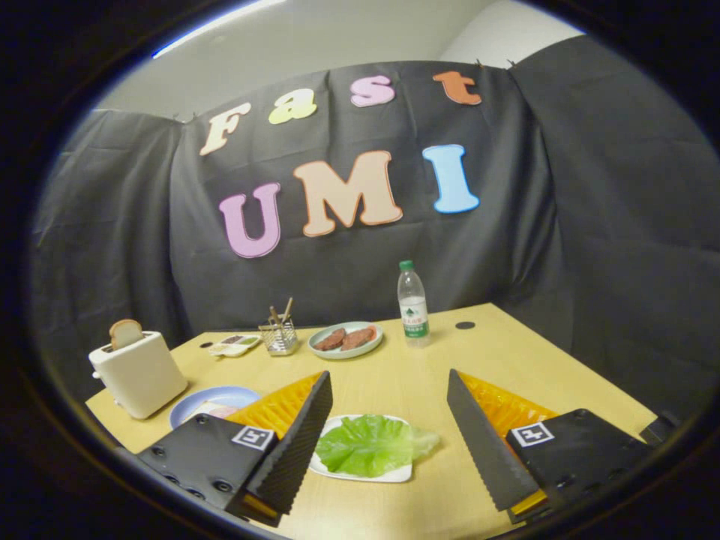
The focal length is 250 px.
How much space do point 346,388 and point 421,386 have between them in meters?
0.15

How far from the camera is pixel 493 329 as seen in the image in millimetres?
570

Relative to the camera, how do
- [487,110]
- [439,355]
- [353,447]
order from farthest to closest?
1. [487,110]
2. [439,355]
3. [353,447]

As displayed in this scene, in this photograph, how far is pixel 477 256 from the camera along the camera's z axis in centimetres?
83.8

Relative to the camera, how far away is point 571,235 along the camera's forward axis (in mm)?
708

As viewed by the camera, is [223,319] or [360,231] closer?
[360,231]

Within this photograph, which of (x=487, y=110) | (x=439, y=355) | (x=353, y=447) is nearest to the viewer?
(x=353, y=447)

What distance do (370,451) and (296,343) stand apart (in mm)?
530

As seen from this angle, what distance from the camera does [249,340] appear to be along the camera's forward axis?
0.80m

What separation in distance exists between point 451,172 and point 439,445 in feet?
3.22

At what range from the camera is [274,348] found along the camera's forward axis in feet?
2.19

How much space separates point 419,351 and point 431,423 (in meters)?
0.27

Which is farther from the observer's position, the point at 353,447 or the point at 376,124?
the point at 376,124

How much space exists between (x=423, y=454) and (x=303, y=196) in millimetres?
1000

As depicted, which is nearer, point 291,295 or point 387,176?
point 387,176

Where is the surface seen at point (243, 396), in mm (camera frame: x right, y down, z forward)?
(-261, 298, 415)

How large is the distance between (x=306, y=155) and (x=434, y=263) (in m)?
0.75

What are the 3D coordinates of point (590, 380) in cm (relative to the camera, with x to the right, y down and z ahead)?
(38.7, 21.9, 23.5)

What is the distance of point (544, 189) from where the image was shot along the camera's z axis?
0.75 meters

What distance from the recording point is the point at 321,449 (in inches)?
9.52

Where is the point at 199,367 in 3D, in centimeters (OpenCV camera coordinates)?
(-54.5, 34.9, 62.3)

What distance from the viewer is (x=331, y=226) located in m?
0.95

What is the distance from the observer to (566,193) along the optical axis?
688mm
